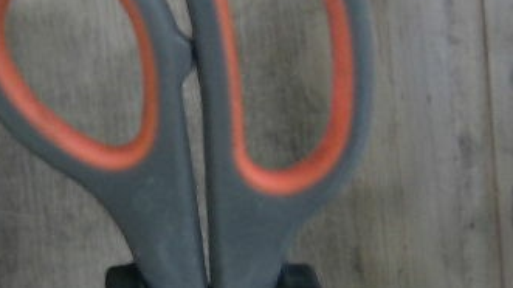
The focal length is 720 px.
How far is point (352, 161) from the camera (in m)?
0.15
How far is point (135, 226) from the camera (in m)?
0.15
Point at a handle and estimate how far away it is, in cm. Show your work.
Location: (275, 200)
Edge pixels: (204, 108), (371, 86)
Apparent span = sqrt((371 - 204)^2 + (108 - 86)^2) = 168 px
Real span: about 3.5 cm
Depth = focal length * real span / apparent span = 720 * 3.5 / 168 = 15.0 cm
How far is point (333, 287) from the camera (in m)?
0.22
